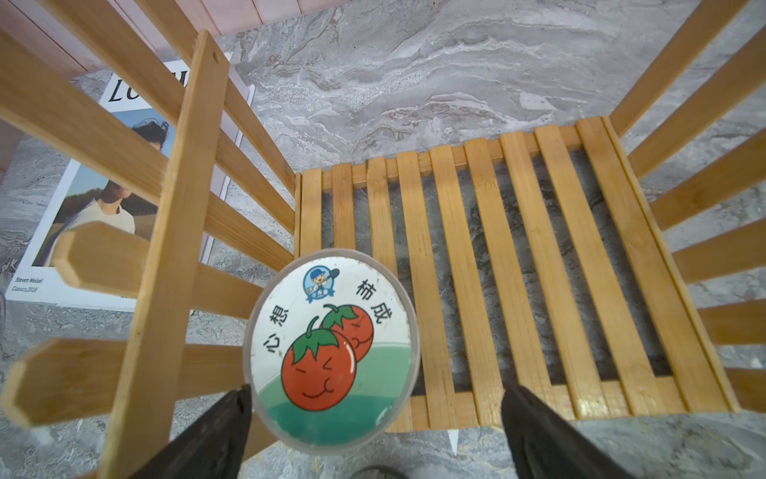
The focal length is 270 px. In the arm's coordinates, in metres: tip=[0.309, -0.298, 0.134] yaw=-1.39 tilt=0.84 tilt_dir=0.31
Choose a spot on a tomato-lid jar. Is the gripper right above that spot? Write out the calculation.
Tomato-lid jar: at (331, 358)
Where the gripper would land: (381, 391)
Offset right in the image ≈ -0.022 m
Offset up in the image ≈ 0.012 m
Image right, in the arm's axes = (cos(yaw), sin(yaw)) = (cos(-1.39), sin(-1.39)) = (0.180, -0.984)
Image up, in the arm's axes = (-sin(yaw), cos(yaw)) = (0.984, 0.180)
Move = offset right · image right + offset up · image up = -0.022 · (0.180, -0.984) + 0.012 · (0.984, 0.180) = (0.008, 0.024) m
New position = tip + move = (0.309, -0.298) + (0.008, 0.024) = (0.317, -0.274) m
Length of the move = √(0.008² + 0.024²) = 0.025 m
Lined up (within 0.02 m)? 0.025 ≥ 0.02, so no
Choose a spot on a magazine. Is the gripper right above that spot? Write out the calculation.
Magazine: at (89, 198)
Where the gripper would land: (381, 391)
Offset right in the image ≈ -0.301 m
Offset up in the image ≈ 0.151 m
Image right, in the arm's axes = (cos(yaw), sin(yaw)) = (cos(-1.39), sin(-1.39)) = (0.180, -0.984)
Image up, in the arm's axes = (-sin(yaw), cos(yaw)) = (0.984, 0.180)
Move = offset right · image right + offset up · image up = -0.301 · (0.180, -0.984) + 0.151 · (0.984, 0.180) = (0.094, 0.323) m
New position = tip + move = (0.309, -0.298) + (0.094, 0.323) = (0.403, 0.025) m
Length of the move = √(0.094² + 0.323²) = 0.336 m
Lined up (within 0.02 m)? 0.336 ≥ 0.02, so no
